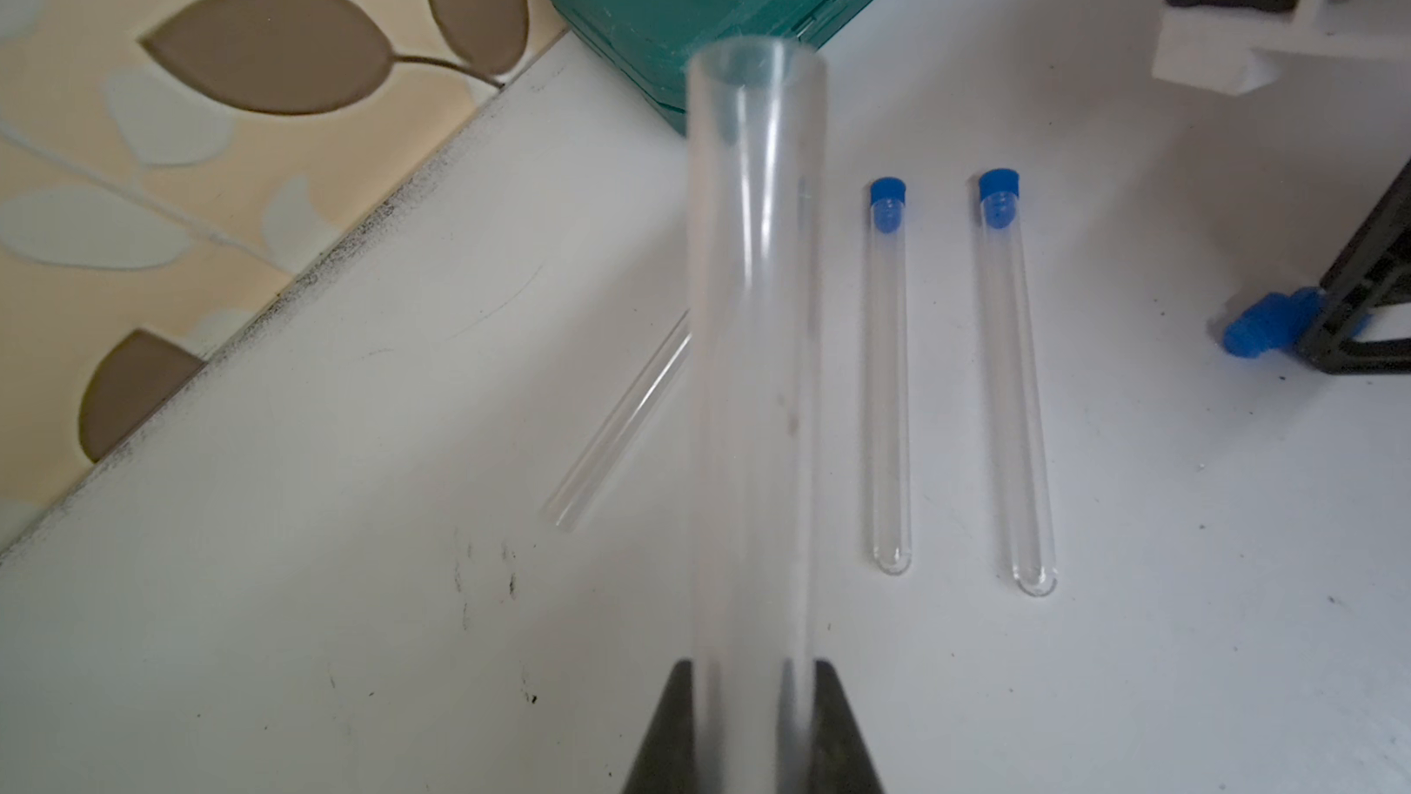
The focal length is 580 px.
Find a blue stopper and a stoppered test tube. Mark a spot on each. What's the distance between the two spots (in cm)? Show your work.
Blue stopper: at (1274, 321), depth ≈ 20.3 cm
Stoppered test tube: at (1013, 397), depth ≈ 22.6 cm
Difference across the image ≈ 8.5 cm
Depth difference = 22.6 − 20.3 = 2.3 cm
Total distance = √(difference across the image² + depth difference²) = √(8.5² + 2.3²) = 8.8 cm
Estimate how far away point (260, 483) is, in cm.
32.5
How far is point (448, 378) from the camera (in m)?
0.32
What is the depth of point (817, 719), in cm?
7.2
